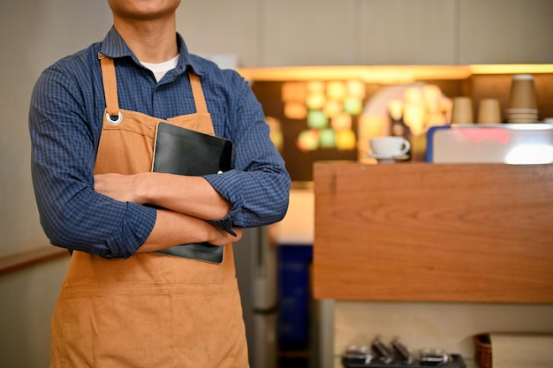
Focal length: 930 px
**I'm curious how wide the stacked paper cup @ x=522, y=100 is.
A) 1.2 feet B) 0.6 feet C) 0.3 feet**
C) 0.3 feet

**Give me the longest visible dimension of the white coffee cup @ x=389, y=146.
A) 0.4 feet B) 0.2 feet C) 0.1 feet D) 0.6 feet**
A) 0.4 feet

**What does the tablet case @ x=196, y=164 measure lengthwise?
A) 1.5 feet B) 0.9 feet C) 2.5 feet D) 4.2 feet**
B) 0.9 feet

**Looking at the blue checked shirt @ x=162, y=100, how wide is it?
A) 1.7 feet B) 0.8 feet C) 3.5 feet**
A) 1.7 feet

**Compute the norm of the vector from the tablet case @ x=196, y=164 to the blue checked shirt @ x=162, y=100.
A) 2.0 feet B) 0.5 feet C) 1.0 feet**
B) 0.5 feet

